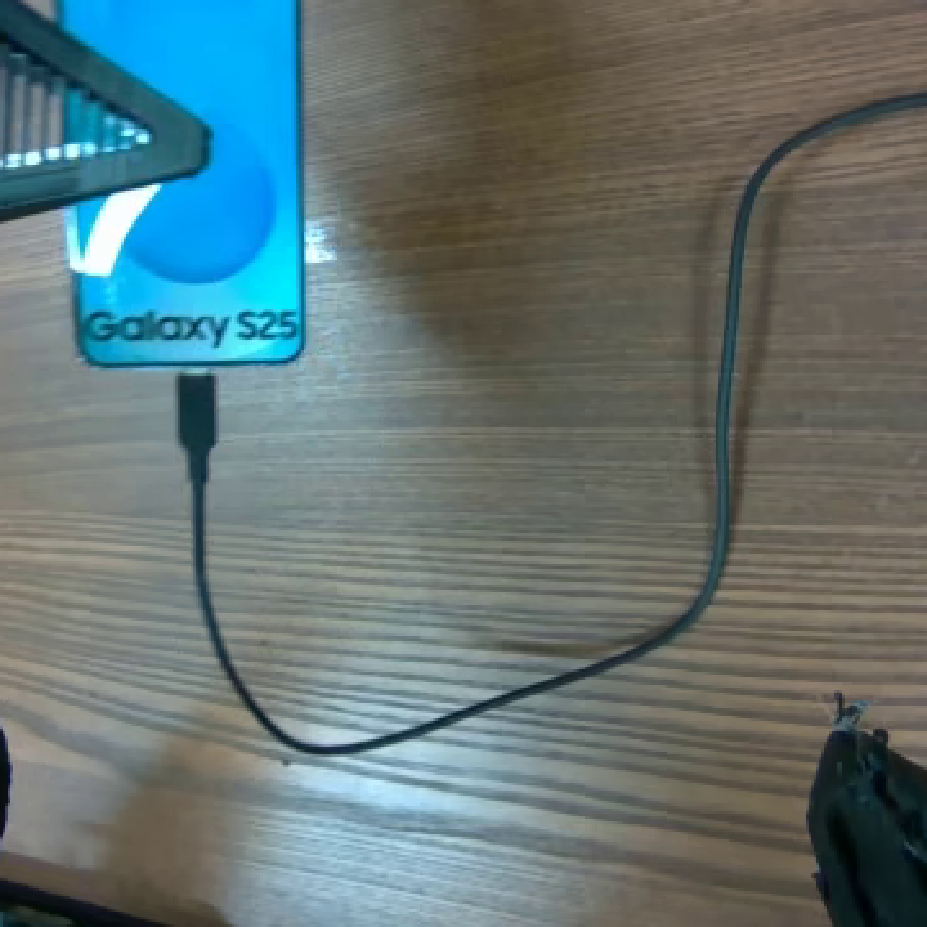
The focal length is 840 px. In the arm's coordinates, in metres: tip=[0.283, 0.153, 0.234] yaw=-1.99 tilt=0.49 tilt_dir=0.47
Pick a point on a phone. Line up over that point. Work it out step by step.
Phone: pixel (189, 245)
Going straight down, the gripper lands at: (661, 476)
Gap right in the image ≈ -0.127 m
Gap up in the image ≈ 0.079 m
Image right, in the arm's axes = (cos(yaw), sin(yaw)) = (cos(-1.99), sin(-1.99)) = (-0.407, -0.913)
Image up, in the arm's axes = (-sin(yaw), cos(yaw)) = (0.913, -0.407)
Move = gap right × image right + gap up × image up = -0.127 × (-0.407, -0.913) + 0.079 × (0.913, -0.407) = (0.124, 0.084) m
Target = tip + move = (0.283, 0.153) + (0.124, 0.084) = (0.407, 0.237) m
Distance to move = √(0.124² + 0.084²) = 0.150 m
Already lined up (within 0.02 m)? 0.150 ≥ 0.02, so no
